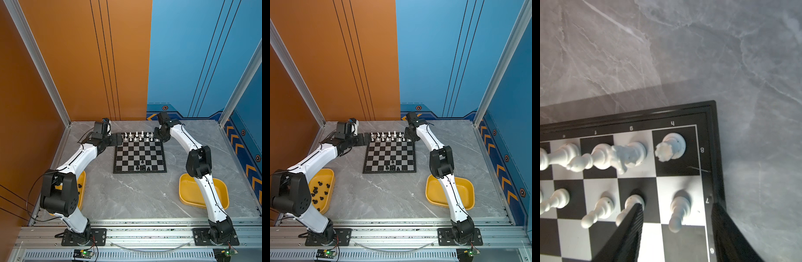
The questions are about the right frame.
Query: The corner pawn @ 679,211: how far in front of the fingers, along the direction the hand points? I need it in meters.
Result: 0.006m.
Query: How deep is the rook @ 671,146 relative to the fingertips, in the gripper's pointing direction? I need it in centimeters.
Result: 1.1cm.
